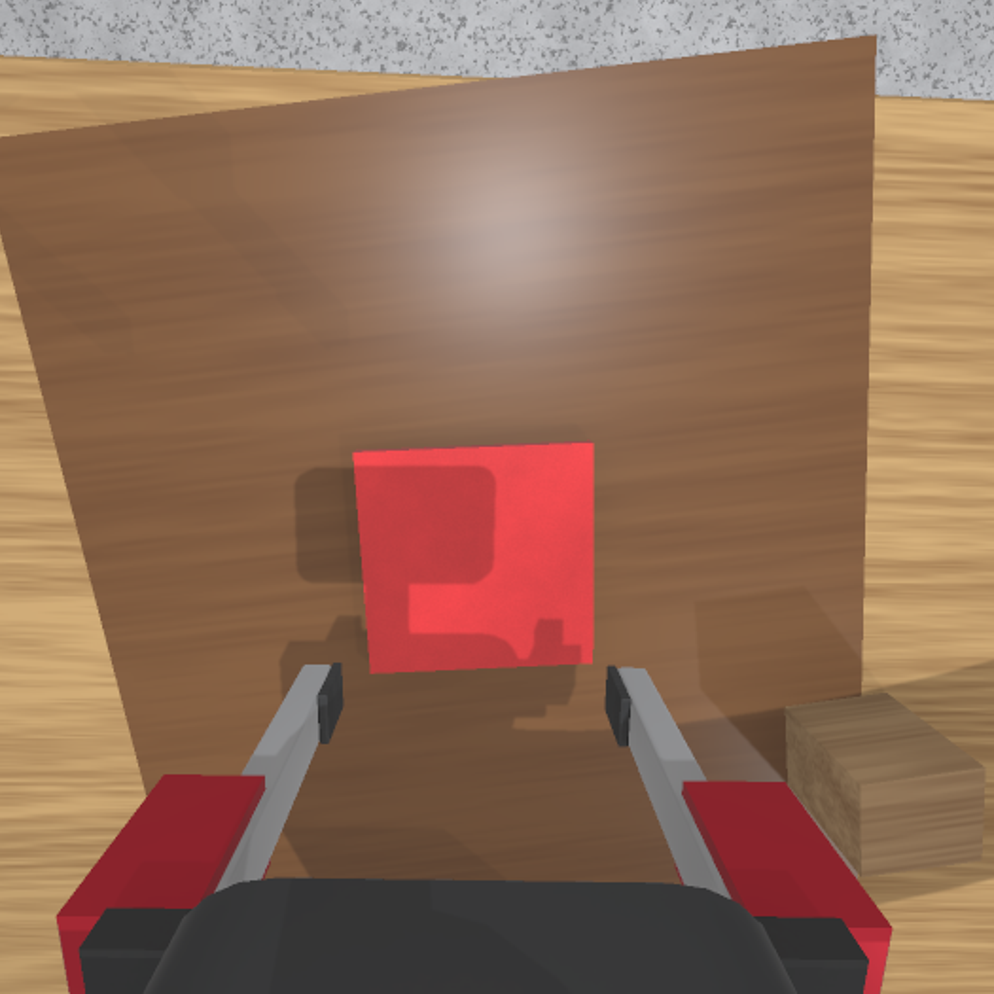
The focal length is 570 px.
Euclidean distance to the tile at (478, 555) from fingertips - 7 cm.
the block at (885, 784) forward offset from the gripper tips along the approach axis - 4 cm.
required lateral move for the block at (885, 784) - Right.
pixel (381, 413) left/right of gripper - Left.
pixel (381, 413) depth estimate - 20 cm.
